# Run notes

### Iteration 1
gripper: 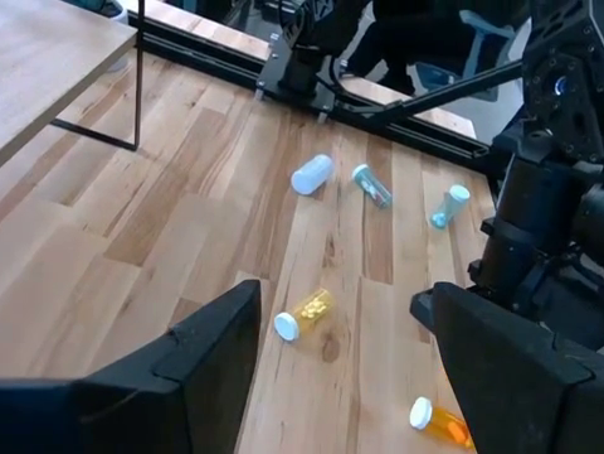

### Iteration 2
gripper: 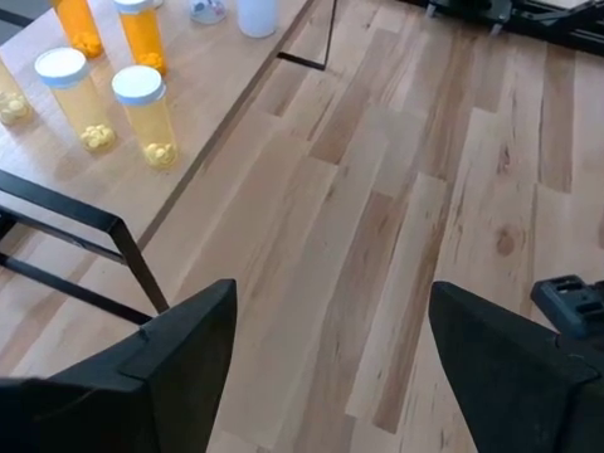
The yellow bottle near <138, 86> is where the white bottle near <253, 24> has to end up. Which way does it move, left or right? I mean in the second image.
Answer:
left
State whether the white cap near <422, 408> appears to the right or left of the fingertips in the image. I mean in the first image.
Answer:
right
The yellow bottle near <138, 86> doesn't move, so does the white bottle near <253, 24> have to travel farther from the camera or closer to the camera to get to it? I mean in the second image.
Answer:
closer
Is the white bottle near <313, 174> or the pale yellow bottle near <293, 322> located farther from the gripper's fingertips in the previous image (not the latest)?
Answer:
the white bottle
